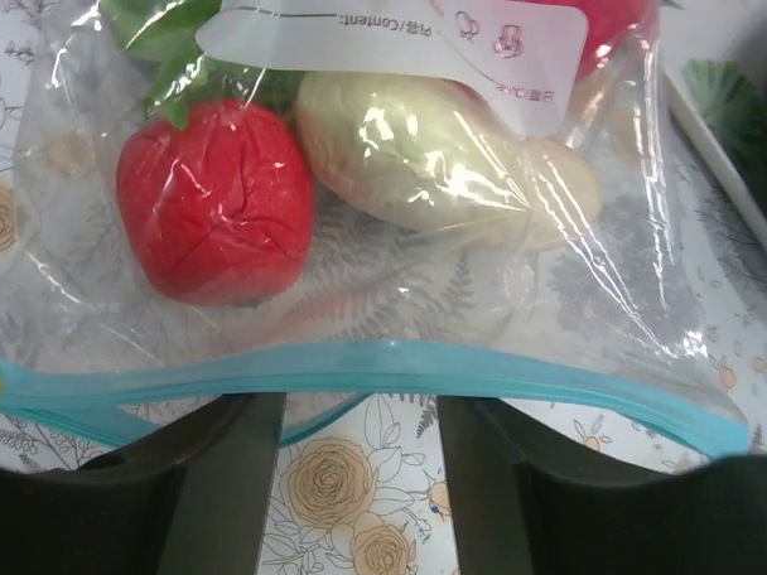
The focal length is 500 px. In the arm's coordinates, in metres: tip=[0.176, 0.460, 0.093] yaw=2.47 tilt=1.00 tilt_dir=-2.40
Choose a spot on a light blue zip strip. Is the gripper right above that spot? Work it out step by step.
Light blue zip strip: pixel (445, 372)
Going straight down, the gripper lands at: (359, 371)
Error right in the image ≈ 0.016 m
Error up in the image ≈ 0.000 m
Image right, in the arm's axes = (cos(yaw), sin(yaw)) = (cos(2.47), sin(2.47)) = (-0.783, 0.622)
Image up, in the arm's axes = (-sin(yaw), cos(yaw)) = (-0.622, -0.783)
Move = error right · image right + error up · image up = 0.016 · (-0.783, 0.622) + 0.000 · (-0.622, -0.783) = (-0.013, 0.010) m
Target = tip + move = (0.176, 0.460) + (-0.013, 0.010) = (0.163, 0.470) m
Distance to move = √((-0.013)² + 0.010²) = 0.016 m
Lined up (within 0.02 m)? 0.016 < 0.02, so yes
